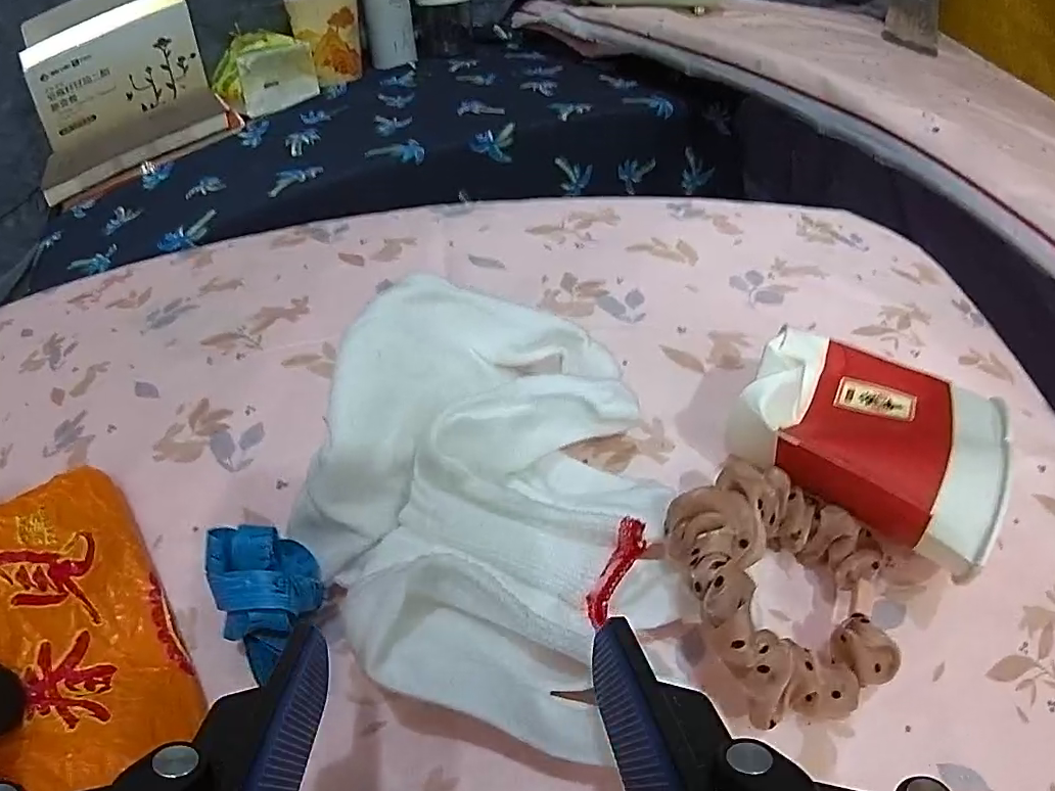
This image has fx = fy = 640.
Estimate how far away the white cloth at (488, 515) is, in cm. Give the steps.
Real span: about 8.0 cm
Endpoints: (310, 464), (609, 551)
Span in the image = sqrt((609 - 310)^2 + (551 - 464)^2) = 311 px
Distance = focal length * real span / span in the image = 640 * 8.0 / 311 = 16.5 cm
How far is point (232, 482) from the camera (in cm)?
21.2
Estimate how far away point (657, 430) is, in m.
0.208
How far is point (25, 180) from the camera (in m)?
0.585
